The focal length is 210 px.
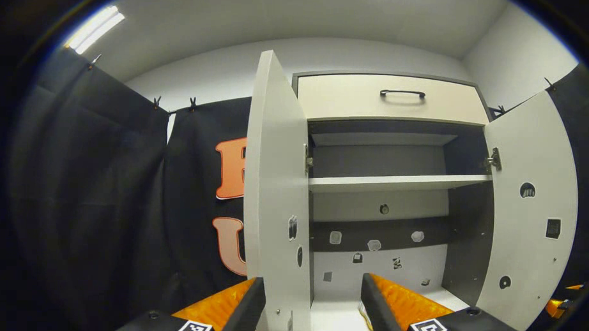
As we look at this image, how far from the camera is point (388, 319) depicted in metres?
0.07

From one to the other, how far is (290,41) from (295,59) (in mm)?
269

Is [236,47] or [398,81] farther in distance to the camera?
[236,47]

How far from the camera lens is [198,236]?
0.80 meters

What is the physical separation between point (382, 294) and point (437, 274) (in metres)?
0.71

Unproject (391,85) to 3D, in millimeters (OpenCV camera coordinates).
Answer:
(237, -238, 437)

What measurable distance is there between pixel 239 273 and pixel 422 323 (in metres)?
0.87

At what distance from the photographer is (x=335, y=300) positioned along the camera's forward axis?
1.796 ft

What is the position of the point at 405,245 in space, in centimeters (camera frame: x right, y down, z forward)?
(37.7, 30.5, 57.3)

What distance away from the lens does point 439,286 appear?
485mm

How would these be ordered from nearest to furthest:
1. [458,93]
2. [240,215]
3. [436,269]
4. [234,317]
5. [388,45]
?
[234,317] → [458,93] → [436,269] → [240,215] → [388,45]

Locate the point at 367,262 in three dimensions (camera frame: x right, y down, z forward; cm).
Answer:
(24.3, 37.2, 58.7)

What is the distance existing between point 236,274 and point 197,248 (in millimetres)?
225

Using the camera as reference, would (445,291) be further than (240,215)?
No

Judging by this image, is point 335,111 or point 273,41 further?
point 273,41

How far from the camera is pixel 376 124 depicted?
1.488 ft

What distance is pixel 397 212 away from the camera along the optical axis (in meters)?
0.61

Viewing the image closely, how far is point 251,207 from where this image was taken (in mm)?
163

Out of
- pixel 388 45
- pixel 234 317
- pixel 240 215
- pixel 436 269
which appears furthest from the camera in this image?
pixel 388 45

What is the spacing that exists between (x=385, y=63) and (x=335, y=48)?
401 mm

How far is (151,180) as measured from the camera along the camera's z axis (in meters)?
0.78

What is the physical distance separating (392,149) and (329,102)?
33.7 centimetres

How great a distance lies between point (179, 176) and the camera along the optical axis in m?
0.85
